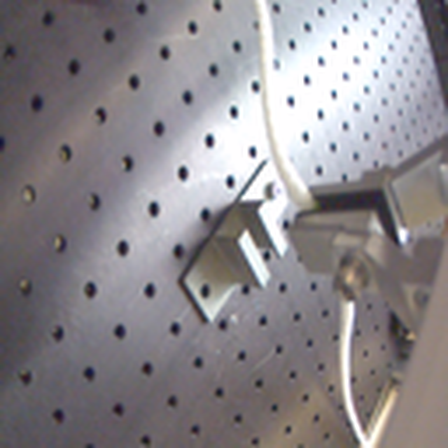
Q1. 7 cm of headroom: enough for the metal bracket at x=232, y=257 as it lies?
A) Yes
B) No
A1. A) Yes

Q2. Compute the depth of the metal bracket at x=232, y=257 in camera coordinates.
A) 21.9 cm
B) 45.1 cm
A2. A) 21.9 cm

